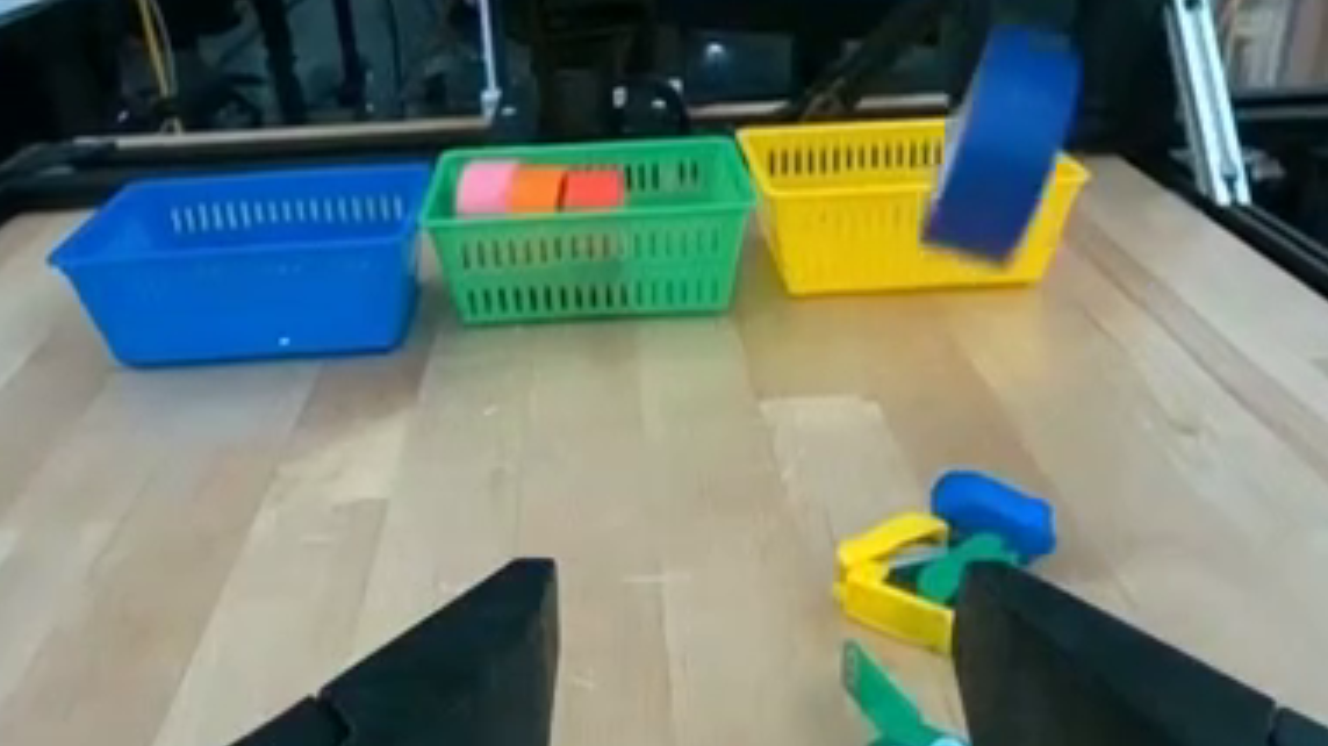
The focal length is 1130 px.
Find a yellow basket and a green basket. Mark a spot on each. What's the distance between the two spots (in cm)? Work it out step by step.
Yellow basket: pixel (841, 196), depth ≈ 51.2 cm
Green basket: pixel (643, 259), depth ≈ 50.8 cm
Difference in the image plane ≈ 9.5 cm
Depth difference = 51.2 − 50.8 = 0.4 cm
Straight-line distance = √(difference in the image plane² + depth difference²) = √(9.5² + 0.4²) = 9.5 cm
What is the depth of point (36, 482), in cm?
42.3
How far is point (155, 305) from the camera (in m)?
0.484
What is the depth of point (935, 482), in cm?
36.2
